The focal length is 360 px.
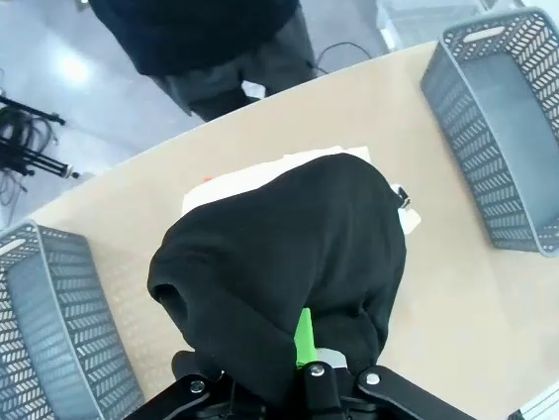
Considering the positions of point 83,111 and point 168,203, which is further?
point 83,111

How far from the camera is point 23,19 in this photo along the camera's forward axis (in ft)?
5.34

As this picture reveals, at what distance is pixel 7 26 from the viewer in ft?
5.38

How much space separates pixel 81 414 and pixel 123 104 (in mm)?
1358

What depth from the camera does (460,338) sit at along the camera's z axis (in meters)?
0.44

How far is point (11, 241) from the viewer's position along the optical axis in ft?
1.30

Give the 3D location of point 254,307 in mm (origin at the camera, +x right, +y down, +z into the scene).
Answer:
(-8, 31, 110)

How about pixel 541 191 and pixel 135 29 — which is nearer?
pixel 541 191

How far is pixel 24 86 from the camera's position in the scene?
61.03 inches

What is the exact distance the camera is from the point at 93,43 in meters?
1.54

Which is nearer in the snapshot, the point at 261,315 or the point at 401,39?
the point at 261,315

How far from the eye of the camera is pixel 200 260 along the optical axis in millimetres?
114

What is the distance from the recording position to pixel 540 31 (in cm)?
38.4

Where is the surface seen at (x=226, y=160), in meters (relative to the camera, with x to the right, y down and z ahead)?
(-0.074, -0.068, 0.489)

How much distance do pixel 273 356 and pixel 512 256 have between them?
1.600 feet

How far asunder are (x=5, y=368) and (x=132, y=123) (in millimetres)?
1246

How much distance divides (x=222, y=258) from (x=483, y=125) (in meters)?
0.37
